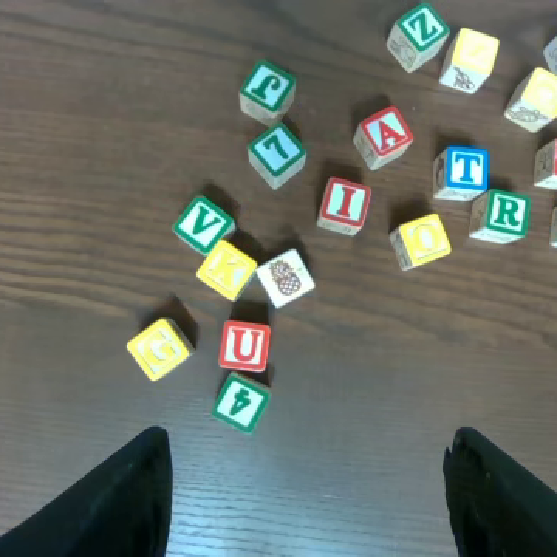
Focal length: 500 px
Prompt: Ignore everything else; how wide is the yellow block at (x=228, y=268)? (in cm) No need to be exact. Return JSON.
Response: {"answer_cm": 3}

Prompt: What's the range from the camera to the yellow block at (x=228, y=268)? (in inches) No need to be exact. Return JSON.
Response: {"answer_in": 13}

